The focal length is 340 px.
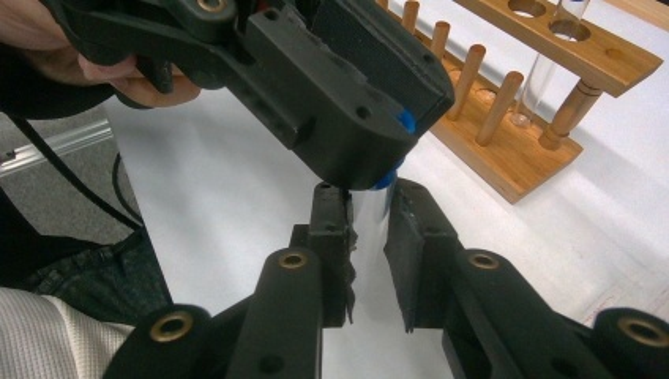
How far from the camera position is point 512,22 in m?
0.204

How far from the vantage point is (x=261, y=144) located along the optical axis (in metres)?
0.262

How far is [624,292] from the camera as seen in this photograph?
0.197 m

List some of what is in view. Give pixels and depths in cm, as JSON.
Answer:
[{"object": "blue-capped tube", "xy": [368, 226], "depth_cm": 9.2}]

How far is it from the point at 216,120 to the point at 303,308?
0.814 ft

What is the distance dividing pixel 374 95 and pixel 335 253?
0.116 ft

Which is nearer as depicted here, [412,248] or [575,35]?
[412,248]

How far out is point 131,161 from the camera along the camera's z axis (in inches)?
9.98

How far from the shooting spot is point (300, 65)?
0.065 metres

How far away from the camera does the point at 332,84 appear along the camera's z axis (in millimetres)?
65

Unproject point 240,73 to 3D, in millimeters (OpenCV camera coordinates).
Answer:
(-20, -25, 73)

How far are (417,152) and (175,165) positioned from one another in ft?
0.586

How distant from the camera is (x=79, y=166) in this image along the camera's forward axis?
105.3 centimetres

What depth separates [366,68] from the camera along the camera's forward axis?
3.36 inches

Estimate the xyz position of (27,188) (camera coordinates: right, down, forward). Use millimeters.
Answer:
(-907, -1, 1009)

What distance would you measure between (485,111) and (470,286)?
8.98 inches

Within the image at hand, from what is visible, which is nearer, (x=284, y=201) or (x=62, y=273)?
(x=284, y=201)

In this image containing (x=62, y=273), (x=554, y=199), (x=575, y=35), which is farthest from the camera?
(x=62, y=273)
